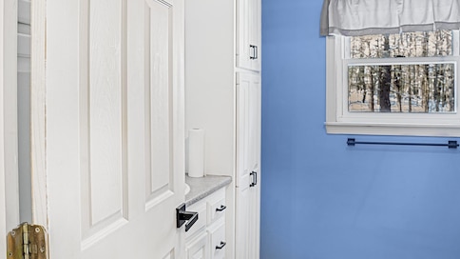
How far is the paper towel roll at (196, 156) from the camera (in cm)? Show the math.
Edge pixels: (195, 128), (195, 177)
True size ≈ 29.9 cm
Size in pixels = 177 - 128 = 49 px
Focal length ≈ 440 px
Depth = focal length × true size / size in pixels = 440 × 29.9 / 49 = 268.5 cm
